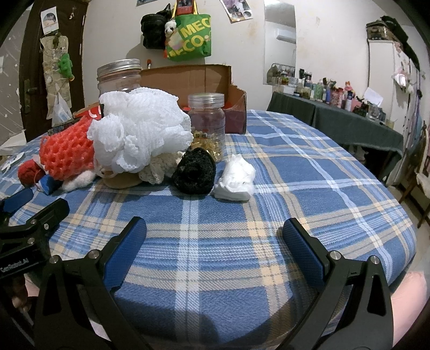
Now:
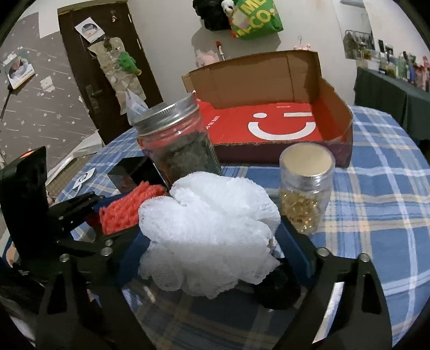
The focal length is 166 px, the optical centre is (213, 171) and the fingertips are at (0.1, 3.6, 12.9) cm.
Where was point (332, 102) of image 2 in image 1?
[234, 96]
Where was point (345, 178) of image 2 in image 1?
[242, 137]
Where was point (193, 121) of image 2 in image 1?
[135, 75]
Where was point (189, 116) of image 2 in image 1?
[134, 70]
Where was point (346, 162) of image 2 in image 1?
[242, 130]
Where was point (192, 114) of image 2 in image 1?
[137, 70]
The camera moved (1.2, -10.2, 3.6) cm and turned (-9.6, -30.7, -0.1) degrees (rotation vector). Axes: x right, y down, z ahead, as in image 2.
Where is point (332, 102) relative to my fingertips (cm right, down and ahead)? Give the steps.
In image 1: (234, 96)
Lens distortion: too large to triangulate
Depth: about 20.6 cm
Right of the camera: about 19.8 cm
Down from the camera: about -11.5 cm
From the fingertips = (right, down, depth) - fingertips = (19.8, -11.5, 20.6) - (0.1, 3.6, 12.9) = (19.7, -15.1, 7.7) cm
Would closing now pinch that exact spot? no
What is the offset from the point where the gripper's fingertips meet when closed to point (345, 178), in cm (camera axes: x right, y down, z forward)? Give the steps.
In image 1: (242, 137)
Lens distortion: large, but it has little effect on this depth
With the camera's turn undone = (242, 137) rotated by (9.6, 30.7, 0.1) degrees = (362, 90)
Parallax in y = 90 - 178 = -88 px
Pixels from centre = 90 - 171 = -81 px
Depth = (focal length * move down - pixels from centre * move ahead) / parallax = (166 * (-10.2) - (-81) * 3.6) / (-88) = (-1693.2 - (-291.6)) / (-88) = -1401.6 / (-88) = 15.9 cm
Right of the camera: about 16.4 cm
Down from the camera: about 0.8 cm
From the fingertips = (right, down, depth) - fingertips = (16.4, 0.8, 15.9) - (0.1, 3.6, 12.9) = (16.3, -2.8, 3.0) cm
Would closing now pinch that exact spot? no
